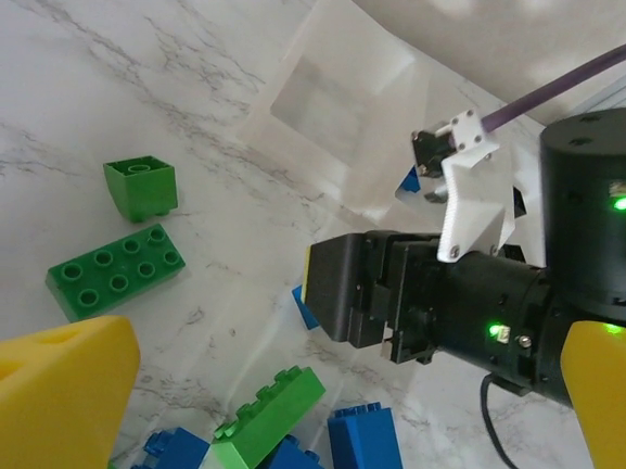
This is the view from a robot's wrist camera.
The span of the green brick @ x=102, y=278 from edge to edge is 3.1cm.
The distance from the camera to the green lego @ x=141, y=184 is 25.5cm.
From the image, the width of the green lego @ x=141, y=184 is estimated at 3.9cm.
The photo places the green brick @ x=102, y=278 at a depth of 22.6cm.
